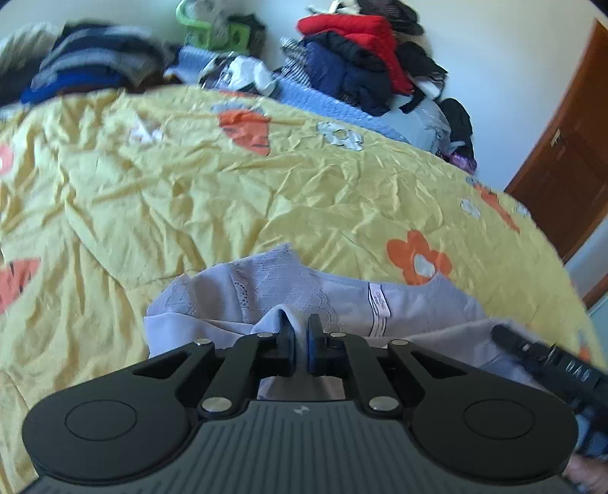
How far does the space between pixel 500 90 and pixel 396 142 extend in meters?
1.60

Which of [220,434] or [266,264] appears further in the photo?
[266,264]

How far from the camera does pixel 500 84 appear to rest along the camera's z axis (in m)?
1.31

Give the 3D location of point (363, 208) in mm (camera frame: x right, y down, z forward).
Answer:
(77, -56, 346)

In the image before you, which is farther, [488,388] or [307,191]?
[307,191]

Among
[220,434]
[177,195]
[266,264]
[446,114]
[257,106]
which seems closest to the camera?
[220,434]

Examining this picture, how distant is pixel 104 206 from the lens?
0.717ft

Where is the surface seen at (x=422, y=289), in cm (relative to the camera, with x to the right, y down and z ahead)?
(12.6, 3.8, 27.8)

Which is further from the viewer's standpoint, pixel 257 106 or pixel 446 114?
pixel 446 114

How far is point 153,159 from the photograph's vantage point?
11.13 inches

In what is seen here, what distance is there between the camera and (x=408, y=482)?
1.37 inches

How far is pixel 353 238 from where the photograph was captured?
0.30 meters

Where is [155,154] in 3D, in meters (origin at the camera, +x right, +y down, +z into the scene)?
(-0.172, -0.116, 0.289)

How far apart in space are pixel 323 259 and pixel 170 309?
150 millimetres

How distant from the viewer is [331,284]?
0.25 m

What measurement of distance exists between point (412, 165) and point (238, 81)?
0.42 meters

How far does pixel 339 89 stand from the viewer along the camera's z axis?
1.19 metres

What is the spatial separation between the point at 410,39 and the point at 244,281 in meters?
1.75

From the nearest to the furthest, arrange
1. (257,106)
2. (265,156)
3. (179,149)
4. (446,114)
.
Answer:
(179,149) → (265,156) → (257,106) → (446,114)

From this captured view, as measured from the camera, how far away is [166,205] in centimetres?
24.5

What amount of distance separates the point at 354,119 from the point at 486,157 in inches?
64.37

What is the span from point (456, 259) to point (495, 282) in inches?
3.35

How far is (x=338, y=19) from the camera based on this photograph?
43.28 inches
